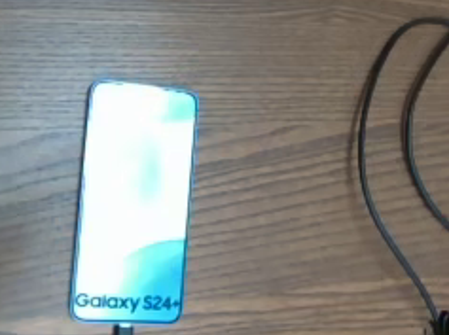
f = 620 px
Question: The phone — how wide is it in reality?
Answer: 7.3 centimeters

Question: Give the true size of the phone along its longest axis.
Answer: 15.8 centimeters

